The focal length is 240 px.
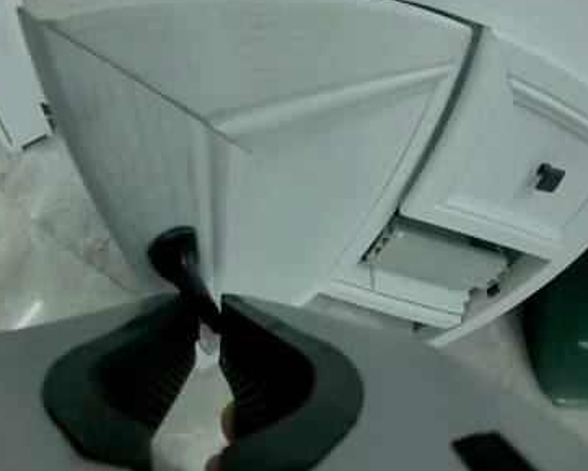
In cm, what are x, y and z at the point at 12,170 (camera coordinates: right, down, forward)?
(-132.7, -24.8, 65.4)

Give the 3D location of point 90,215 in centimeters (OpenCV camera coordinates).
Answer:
(-69.6, -3.9, 66.6)

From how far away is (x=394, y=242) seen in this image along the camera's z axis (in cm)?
41.2

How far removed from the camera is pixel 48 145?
80.1 cm

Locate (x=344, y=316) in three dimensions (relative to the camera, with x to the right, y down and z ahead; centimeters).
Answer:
(13.9, 21.8, 69.5)

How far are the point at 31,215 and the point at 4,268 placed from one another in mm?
236

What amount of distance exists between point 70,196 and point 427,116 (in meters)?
1.08

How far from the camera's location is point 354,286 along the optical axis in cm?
50.6

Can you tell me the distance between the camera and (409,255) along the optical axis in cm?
43.0

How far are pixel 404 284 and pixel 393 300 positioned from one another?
0.128 ft

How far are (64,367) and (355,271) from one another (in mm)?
491

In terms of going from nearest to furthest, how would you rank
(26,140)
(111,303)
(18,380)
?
(18,380), (111,303), (26,140)

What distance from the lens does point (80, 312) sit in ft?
1.66

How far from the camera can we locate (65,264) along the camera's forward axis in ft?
1.82

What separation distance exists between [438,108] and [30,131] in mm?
1639

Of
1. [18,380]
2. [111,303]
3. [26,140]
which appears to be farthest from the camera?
[26,140]

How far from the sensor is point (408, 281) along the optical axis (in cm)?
50.7

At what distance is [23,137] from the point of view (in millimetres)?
711

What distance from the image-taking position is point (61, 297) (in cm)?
50.3

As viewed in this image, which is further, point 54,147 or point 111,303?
point 54,147

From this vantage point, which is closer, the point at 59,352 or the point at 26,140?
the point at 59,352

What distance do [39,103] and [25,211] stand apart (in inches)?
26.88
